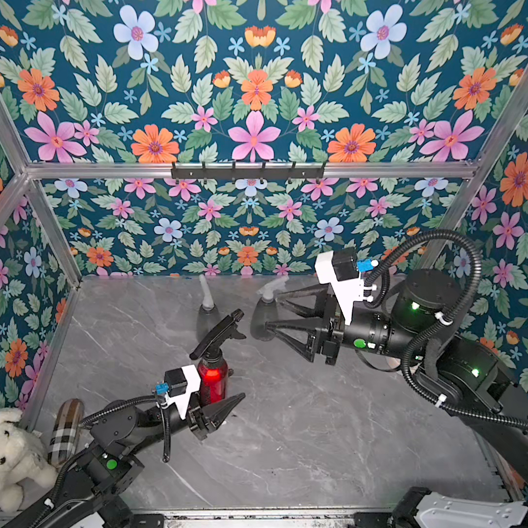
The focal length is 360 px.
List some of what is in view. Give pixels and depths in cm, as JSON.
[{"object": "black hook rail", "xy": [203, 173], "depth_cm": 93.4}, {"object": "plaid cylinder pouch", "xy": [64, 439], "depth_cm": 84.8}]
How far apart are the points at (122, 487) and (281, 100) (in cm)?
85.8
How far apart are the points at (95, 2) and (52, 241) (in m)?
0.641
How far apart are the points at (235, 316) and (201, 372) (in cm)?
10.5
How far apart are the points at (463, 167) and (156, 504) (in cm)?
113.3
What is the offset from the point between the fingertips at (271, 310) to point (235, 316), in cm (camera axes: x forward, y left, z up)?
-2.2, 5.2, -0.8
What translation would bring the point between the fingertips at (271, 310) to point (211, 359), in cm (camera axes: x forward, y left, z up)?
-1.0, 8.6, -7.0
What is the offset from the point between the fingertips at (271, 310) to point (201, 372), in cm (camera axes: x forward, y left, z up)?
1.7, 10.2, -9.2
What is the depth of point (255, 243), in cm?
116.6
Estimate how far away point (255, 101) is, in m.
0.832
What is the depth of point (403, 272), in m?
1.262
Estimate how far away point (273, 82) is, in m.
0.800
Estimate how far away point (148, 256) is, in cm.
120.1
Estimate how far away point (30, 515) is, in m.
0.483
